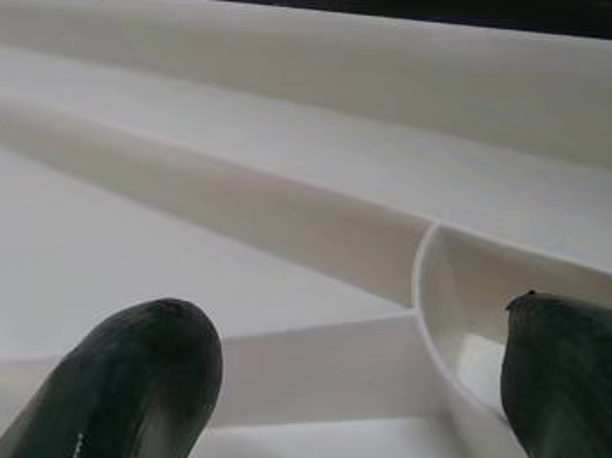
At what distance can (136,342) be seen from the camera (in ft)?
0.261

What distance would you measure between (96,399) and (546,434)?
0.174 ft

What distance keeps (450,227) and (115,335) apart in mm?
74

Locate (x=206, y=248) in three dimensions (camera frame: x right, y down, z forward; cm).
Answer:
(-2.5, 0.5, 17.7)

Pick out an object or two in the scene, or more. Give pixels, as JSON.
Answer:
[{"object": "curved rib pocket", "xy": [478, 310]}]

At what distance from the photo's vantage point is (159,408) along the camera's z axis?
0.249 feet

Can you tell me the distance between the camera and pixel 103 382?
0.070 meters

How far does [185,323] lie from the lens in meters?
0.092

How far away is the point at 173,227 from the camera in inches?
7.48

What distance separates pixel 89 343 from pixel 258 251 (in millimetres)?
89

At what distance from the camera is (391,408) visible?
130 millimetres

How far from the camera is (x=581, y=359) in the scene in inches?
3.00

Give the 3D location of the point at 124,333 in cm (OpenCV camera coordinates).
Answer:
(-2.1, 1.2, 8.1)

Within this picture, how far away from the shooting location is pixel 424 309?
0.125 metres
